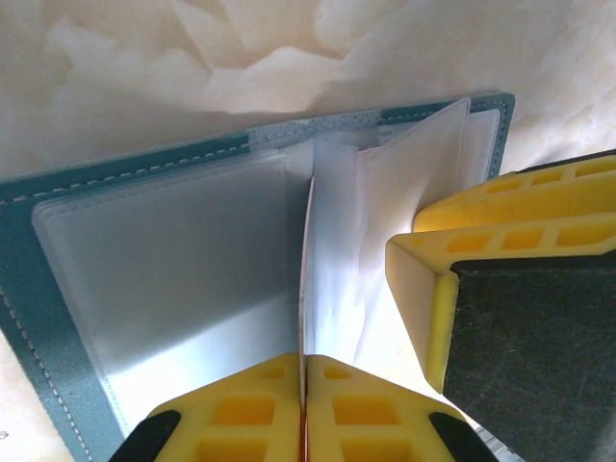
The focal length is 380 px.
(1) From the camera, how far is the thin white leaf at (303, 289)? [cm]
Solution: 11.8 cm.
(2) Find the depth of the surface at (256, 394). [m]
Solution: 0.071 m.
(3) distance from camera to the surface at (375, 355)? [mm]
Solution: 169 mm.
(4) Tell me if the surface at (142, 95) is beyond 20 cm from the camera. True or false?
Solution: False.
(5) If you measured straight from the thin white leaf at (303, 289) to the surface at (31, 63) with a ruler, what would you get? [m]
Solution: 0.085 m.
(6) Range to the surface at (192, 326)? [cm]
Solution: 11.1 cm.
